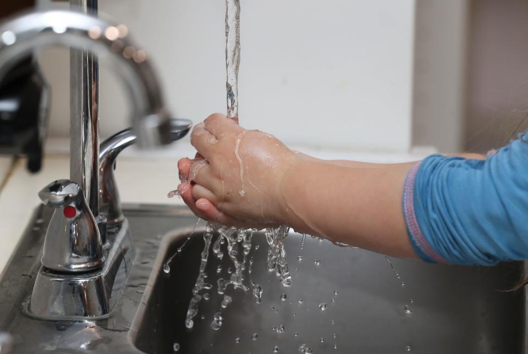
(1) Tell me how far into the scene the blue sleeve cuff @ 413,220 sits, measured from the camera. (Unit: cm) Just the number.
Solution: 68.1
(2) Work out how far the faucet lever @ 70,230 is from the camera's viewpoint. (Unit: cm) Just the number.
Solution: 73.9
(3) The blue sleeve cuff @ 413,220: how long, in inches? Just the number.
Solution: 2.5
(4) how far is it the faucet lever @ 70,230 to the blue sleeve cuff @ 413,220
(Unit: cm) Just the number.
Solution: 24.7
